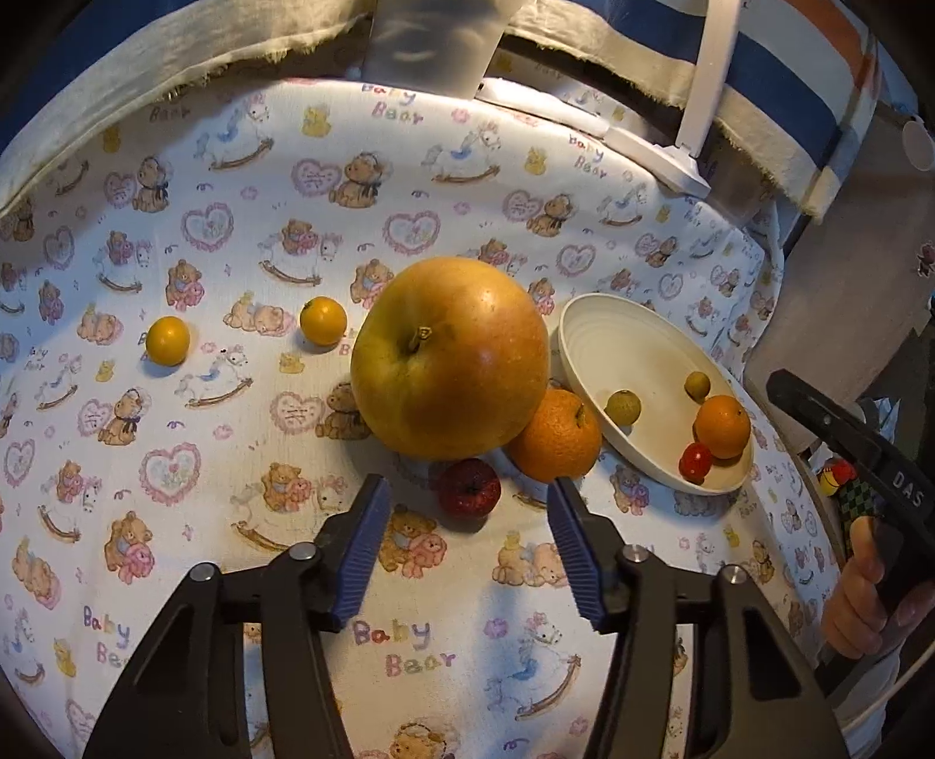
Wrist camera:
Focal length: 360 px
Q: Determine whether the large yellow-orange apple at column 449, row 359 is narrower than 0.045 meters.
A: no
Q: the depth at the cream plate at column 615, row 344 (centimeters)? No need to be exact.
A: 28 centimeters from the camera.
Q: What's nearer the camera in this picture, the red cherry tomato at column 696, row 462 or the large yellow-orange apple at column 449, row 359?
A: The large yellow-orange apple is the nearer one.
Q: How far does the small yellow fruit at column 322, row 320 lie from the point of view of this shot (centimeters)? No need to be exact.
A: It's 19 centimeters away.
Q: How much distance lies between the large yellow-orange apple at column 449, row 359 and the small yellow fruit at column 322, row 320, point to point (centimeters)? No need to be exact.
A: ~11 centimeters
